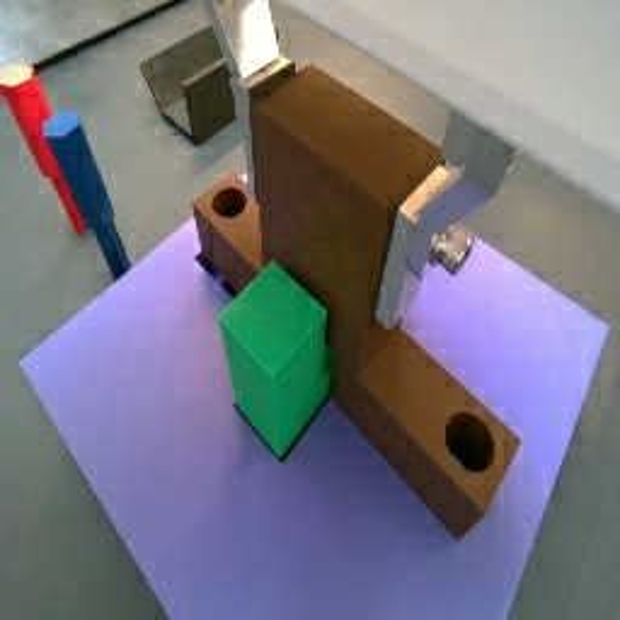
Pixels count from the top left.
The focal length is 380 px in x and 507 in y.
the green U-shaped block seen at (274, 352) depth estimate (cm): 14
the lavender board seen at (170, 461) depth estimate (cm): 17
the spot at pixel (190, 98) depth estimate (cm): 35
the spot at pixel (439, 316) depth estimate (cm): 22
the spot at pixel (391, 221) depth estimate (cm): 12
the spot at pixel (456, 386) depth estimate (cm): 17
